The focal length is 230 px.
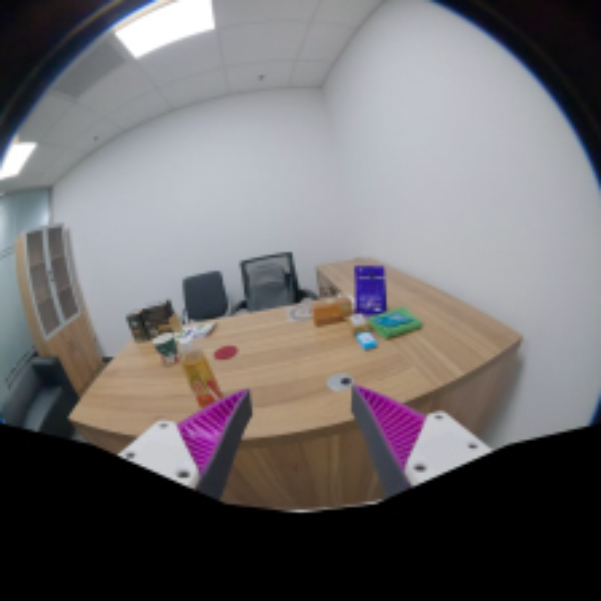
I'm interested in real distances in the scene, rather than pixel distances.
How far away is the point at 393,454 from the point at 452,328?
794mm

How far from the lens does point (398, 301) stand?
99.3 cm

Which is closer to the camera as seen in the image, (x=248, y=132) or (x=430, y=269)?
(x=430, y=269)

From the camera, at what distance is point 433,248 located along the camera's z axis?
3.457 ft

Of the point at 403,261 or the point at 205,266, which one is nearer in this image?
the point at 403,261

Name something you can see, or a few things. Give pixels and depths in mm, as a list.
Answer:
- purple box (371, 288): 865 mm
- teal book (395, 325): 740 mm
- curved wooden counter (403, 363): 589 mm

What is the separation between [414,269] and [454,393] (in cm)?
91.8

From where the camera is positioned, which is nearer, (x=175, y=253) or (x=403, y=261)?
(x=403, y=261)

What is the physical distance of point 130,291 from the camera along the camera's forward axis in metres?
1.929

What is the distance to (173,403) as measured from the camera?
21.01 inches

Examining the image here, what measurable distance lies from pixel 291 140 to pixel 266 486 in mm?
2420

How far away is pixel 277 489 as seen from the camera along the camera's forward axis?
1.766ft

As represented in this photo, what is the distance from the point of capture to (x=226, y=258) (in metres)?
2.051

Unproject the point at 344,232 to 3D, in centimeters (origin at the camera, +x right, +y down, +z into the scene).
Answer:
(41.2, -64.7, 217.6)

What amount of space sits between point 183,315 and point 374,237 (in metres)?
1.711

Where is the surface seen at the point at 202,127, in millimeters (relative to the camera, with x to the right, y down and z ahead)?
(-947, -1636, 1615)

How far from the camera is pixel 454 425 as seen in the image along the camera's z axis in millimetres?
74

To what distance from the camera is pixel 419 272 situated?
1.218 metres
